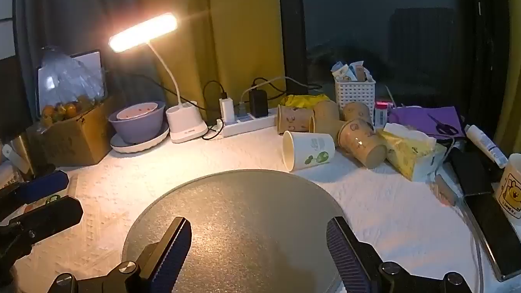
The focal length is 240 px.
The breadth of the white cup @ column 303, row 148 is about 60 mm.
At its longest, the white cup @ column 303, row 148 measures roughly 96 mm.
